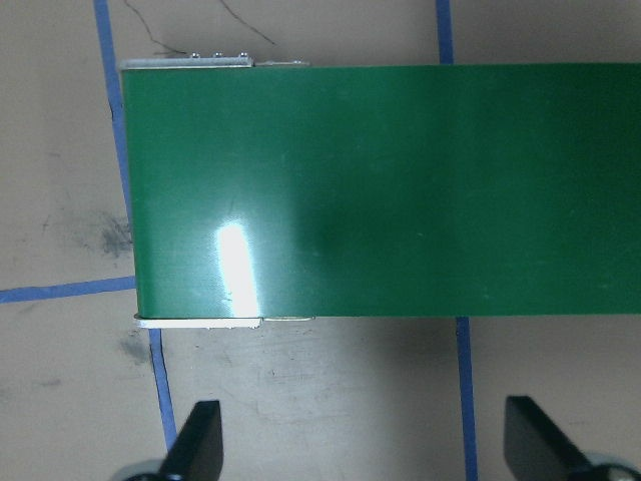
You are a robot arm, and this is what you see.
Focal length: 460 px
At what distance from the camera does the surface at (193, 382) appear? It's 14.6 inches away.
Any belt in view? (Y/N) Y
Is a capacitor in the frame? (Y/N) N
